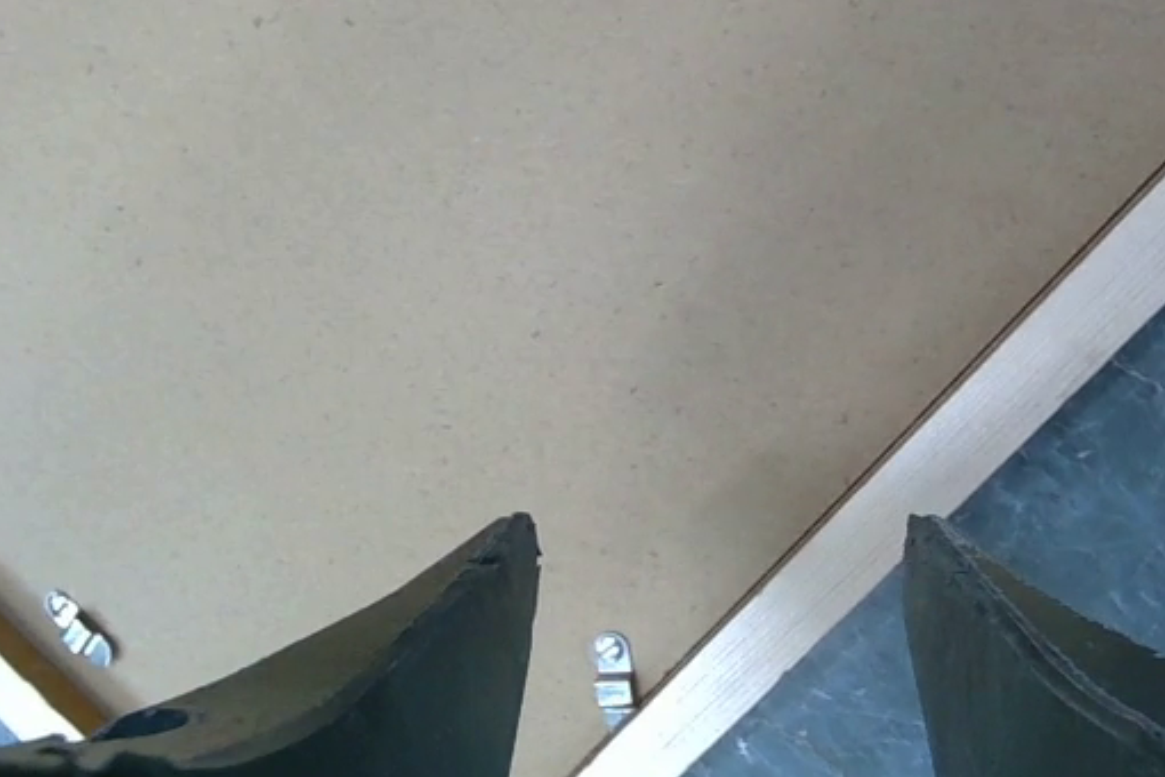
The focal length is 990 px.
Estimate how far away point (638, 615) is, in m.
0.214
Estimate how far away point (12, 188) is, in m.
0.229
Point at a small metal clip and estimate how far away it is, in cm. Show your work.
Position in the image: (87, 645)
Endpoints: (47, 601), (110, 664)
Size in pixels = √((110 − 47)² + (664 − 601)²) = 89 px
True size ≈ 2.3 cm
Depth = focal length × true size / size in pixels = 990 × 2.3 / 89 = 25.6 cm
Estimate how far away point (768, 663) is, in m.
0.198
